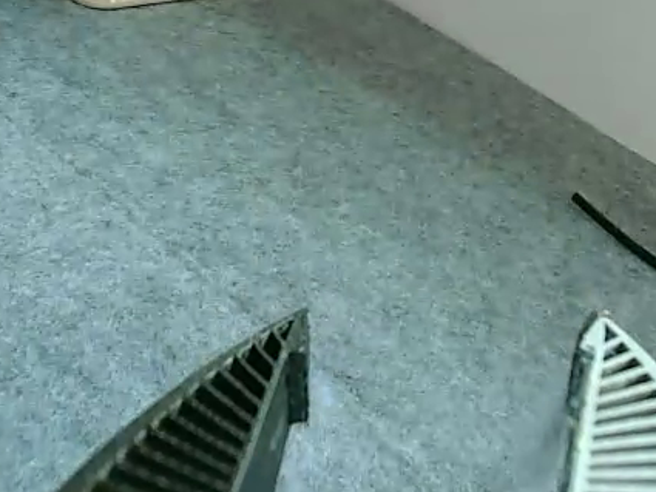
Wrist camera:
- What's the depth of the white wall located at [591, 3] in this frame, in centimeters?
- 42 cm
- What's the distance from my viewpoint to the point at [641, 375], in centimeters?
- 10 cm
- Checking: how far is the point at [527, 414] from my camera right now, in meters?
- 0.26 m
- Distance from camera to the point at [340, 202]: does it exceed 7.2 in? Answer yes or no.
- yes
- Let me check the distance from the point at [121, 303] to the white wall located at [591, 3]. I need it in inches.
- 13 in
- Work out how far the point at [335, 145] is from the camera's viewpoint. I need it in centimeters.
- 35 cm
